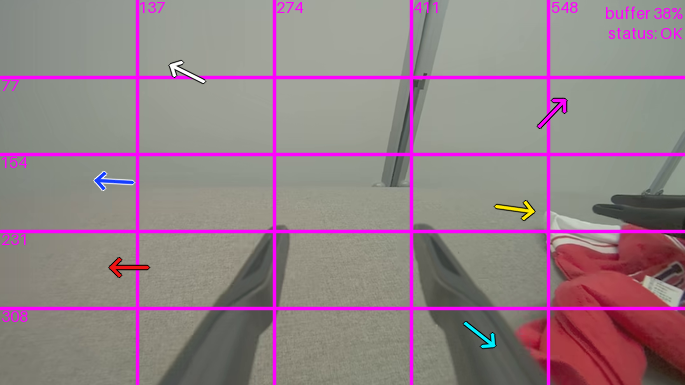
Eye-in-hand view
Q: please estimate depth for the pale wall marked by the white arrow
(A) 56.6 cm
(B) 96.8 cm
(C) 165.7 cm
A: (A) 56.6 cm
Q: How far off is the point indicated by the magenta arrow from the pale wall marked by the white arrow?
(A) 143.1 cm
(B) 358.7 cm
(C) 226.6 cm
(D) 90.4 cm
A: (D) 90.4 cm
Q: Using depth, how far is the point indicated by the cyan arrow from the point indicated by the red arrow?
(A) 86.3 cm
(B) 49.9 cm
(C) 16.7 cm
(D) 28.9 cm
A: (D) 28.9 cm
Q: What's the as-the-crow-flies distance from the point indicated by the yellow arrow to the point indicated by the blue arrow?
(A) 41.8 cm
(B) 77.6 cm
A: (B) 77.6 cm
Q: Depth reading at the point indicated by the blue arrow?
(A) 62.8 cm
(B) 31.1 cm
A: (A) 62.8 cm
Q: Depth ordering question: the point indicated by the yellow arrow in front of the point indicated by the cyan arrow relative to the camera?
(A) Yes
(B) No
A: (B) No
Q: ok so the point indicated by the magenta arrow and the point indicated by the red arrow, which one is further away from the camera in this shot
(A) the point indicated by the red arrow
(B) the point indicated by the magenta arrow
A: (B) the point indicated by the magenta arrow
